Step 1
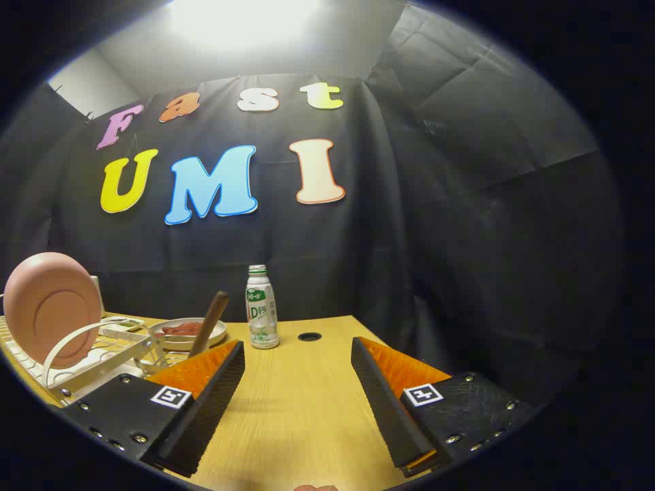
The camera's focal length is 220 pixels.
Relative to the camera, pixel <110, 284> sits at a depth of 52 centimeters.
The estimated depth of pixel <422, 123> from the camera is 68 centimeters.
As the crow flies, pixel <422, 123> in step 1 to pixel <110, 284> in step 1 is 138 centimeters.
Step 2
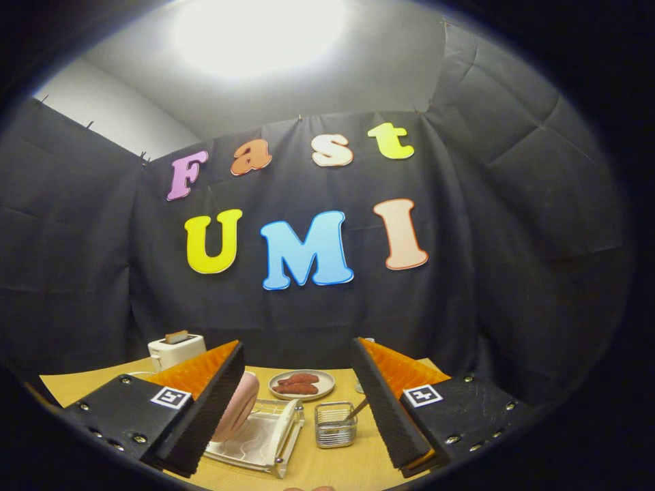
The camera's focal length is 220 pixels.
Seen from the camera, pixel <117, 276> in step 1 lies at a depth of 54 centimeters.
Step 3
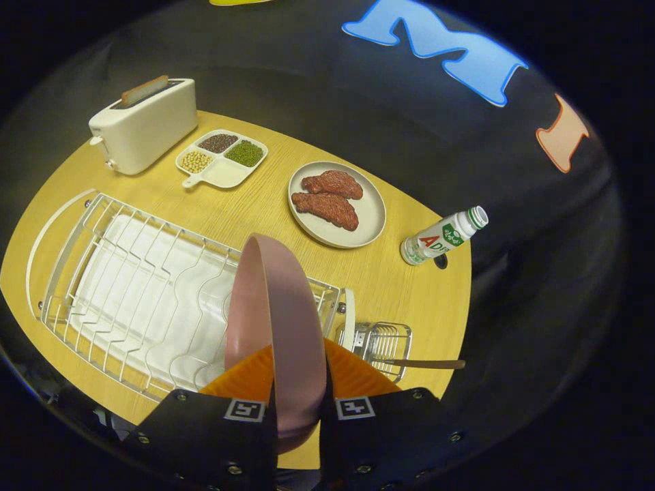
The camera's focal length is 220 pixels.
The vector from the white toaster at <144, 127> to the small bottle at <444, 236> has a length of 55 centimeters.
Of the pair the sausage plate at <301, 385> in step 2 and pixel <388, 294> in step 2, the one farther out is pixel <388, 294> in step 2.
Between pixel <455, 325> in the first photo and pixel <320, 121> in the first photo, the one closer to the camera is pixel <455, 325> in the first photo.
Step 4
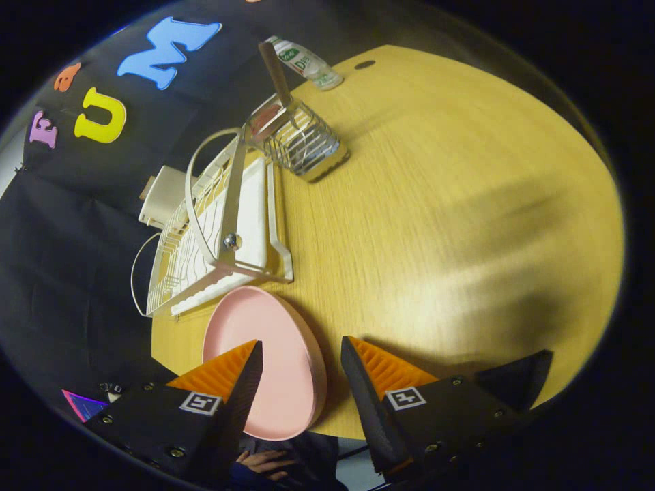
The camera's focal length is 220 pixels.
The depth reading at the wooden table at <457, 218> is 15 centimeters.
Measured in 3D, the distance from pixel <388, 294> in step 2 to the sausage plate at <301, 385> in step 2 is 47 centimeters.
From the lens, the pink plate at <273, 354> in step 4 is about 20 centimeters away.
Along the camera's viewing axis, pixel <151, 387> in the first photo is 5 centimeters out.
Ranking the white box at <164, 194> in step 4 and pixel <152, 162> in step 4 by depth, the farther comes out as pixel <152, 162> in step 4.
